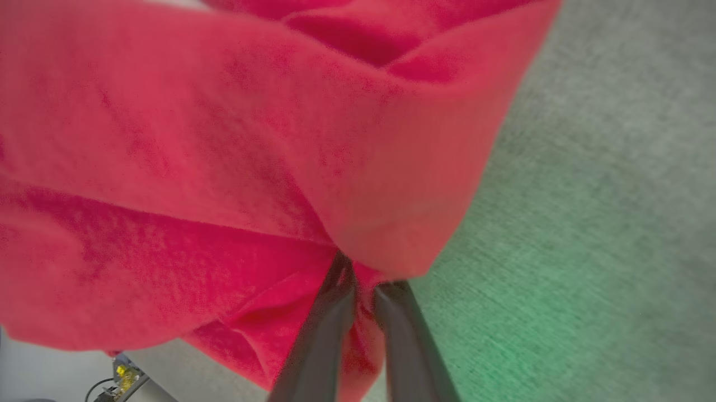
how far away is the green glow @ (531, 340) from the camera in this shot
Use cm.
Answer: Around 8.2cm.
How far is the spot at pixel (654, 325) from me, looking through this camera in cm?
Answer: About 7.2cm from the camera.
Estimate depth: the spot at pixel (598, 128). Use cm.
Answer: 6.7cm or so.
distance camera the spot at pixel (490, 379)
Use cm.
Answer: The depth is 8.9cm.
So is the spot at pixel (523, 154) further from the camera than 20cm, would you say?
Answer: No.
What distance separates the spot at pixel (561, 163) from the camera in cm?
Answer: Roughly 7.0cm.
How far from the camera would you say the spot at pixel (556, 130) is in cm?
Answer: It's 6.9cm away.
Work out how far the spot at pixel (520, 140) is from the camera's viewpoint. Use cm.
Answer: Around 7.2cm.
